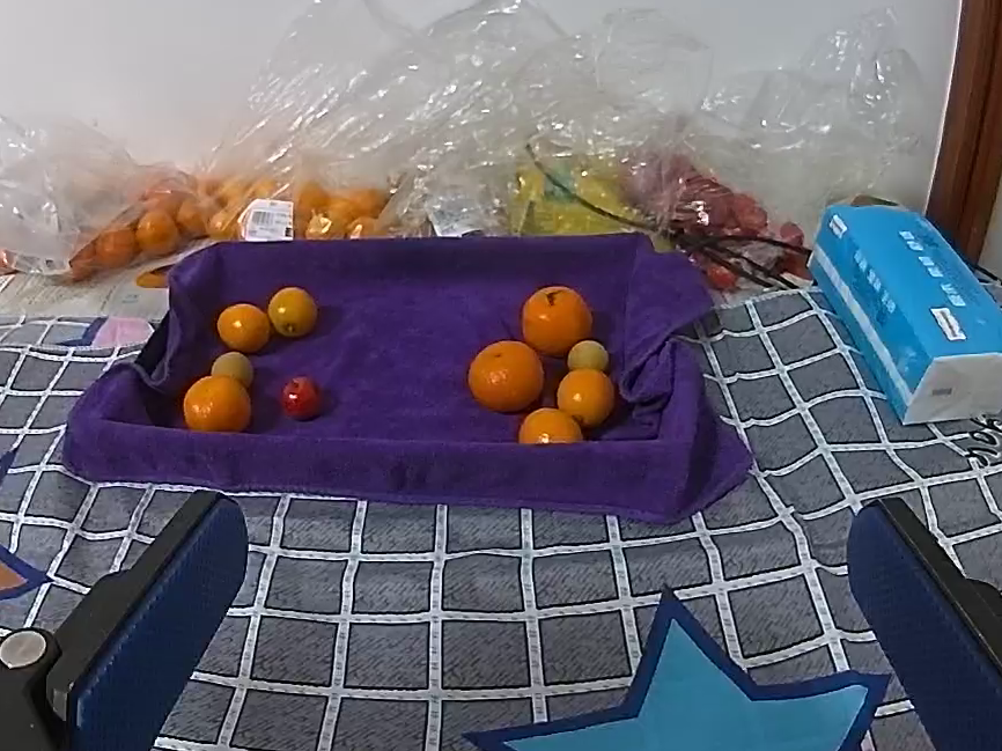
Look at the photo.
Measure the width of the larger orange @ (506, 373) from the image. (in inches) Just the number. 1.7
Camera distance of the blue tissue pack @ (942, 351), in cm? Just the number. 34.9
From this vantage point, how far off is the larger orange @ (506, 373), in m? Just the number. 0.389
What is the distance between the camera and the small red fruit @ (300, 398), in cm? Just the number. 38.9
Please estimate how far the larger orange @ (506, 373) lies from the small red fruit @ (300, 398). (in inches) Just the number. 4.7
